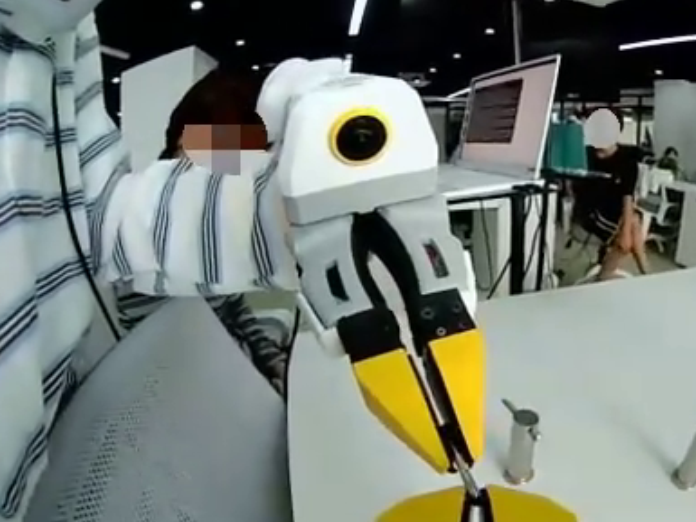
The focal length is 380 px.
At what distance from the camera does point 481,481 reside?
0.25m

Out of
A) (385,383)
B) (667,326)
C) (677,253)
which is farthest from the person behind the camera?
(677,253)

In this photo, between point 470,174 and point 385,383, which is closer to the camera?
point 385,383

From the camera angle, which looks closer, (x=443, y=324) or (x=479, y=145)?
(x=443, y=324)

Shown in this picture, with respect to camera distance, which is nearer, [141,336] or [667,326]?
[141,336]

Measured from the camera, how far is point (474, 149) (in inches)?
32.30

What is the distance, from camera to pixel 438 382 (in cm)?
13.1

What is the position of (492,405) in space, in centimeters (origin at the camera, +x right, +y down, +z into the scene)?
(13.9, 14.2, 33.7)

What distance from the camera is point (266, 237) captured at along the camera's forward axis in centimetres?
25.6

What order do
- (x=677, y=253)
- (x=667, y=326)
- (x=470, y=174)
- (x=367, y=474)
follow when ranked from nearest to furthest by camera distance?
(x=367, y=474), (x=667, y=326), (x=470, y=174), (x=677, y=253)

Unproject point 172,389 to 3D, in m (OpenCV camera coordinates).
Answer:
(-0.148, 0.093, 0.275)

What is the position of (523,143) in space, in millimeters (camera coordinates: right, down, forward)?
(306, -227, 630)

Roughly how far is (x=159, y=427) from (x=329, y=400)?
19.7cm

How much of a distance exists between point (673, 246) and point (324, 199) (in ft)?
12.19

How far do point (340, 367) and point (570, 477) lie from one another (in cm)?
28.9

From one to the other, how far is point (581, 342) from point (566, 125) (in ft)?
5.17

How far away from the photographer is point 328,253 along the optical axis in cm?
17.8

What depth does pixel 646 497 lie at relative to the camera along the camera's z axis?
181 mm

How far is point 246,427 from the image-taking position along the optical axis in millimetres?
324

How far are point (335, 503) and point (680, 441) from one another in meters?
0.32

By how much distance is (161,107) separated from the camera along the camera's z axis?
3.22 m

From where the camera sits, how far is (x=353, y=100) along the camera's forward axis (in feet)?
0.50

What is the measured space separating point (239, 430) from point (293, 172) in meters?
0.25
